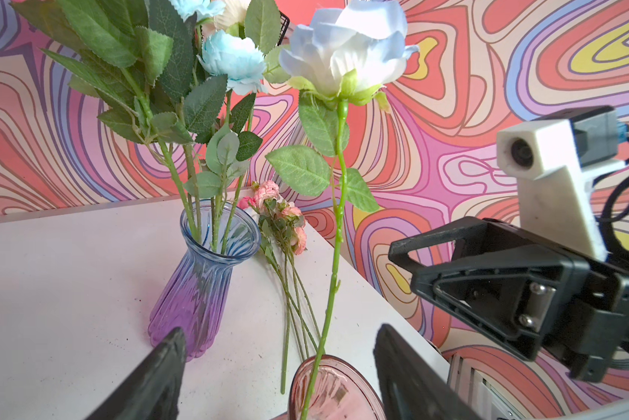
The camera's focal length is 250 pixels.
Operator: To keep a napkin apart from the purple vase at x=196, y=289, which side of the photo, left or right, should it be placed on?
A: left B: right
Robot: B
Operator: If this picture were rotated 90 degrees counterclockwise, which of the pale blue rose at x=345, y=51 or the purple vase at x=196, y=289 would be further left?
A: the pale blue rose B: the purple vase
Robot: A
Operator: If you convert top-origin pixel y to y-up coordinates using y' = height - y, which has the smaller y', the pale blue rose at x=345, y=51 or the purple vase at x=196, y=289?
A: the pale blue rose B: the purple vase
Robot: B
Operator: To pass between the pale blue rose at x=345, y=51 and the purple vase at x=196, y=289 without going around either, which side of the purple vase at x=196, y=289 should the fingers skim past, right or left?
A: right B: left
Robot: A
